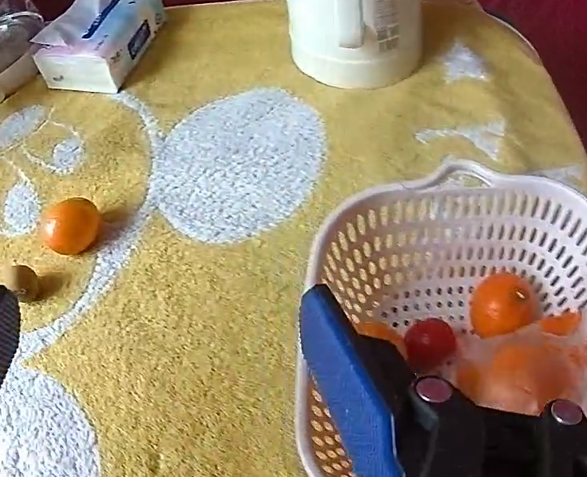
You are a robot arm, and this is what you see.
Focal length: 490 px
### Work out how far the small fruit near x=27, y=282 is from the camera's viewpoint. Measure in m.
0.294

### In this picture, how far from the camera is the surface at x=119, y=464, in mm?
242

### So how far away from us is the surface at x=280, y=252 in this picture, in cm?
32.0

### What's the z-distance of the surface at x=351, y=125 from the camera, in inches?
14.7

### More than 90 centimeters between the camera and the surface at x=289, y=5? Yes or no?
no

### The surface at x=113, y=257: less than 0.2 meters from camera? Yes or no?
no

